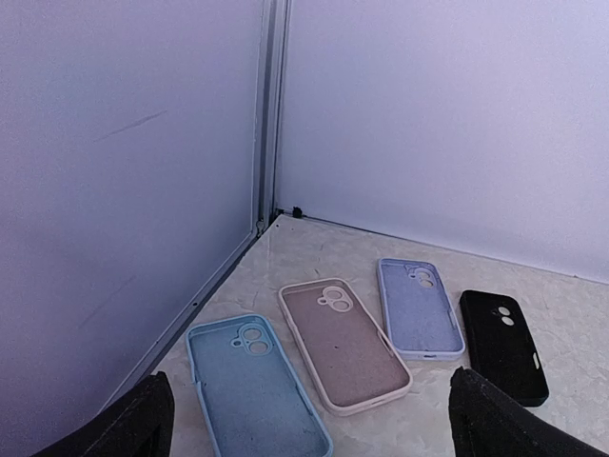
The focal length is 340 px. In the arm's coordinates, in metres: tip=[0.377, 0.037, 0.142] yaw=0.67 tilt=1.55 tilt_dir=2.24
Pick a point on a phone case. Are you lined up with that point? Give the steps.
Phone case: pixel (259, 411)
Where the gripper would land if it went straight down: below the picture
Error right in the picture ≈ -0.023 m
Error up in the picture ≈ 0.073 m
Picture right, in the arm's axes = (cos(yaw), sin(yaw)) = (cos(0.67), sin(0.67)) = (0.784, 0.621)
Picture up, in the arm's axes = (-sin(yaw), cos(yaw)) = (-0.621, 0.784)
Move = error right × picture right + error up × picture up = -0.023 × (0.784, 0.621) + 0.073 × (-0.621, 0.784) = (-0.063, 0.043) m
Goal = tip + move = (0.377, 0.037) + (-0.063, 0.043) = (0.314, 0.080) m
Distance to move = √((-0.063)² + 0.043²) = 0.076 m
Lined up (within 0.02 m)? 0.076 ≥ 0.02, so no
